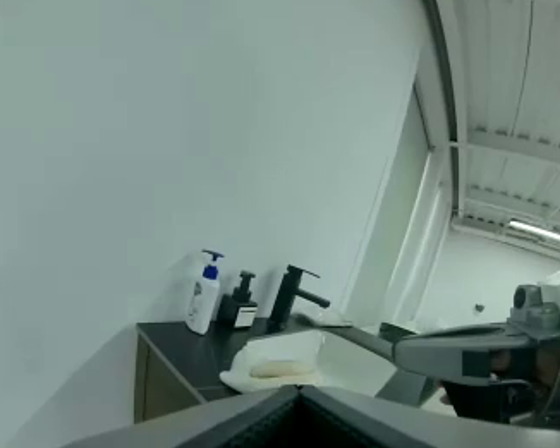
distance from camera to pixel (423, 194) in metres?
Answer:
2.818 meters.
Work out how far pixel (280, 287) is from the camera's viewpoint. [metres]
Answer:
The depth is 0.731 meters.
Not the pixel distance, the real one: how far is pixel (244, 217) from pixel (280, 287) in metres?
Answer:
Straight line: 0.239 meters.
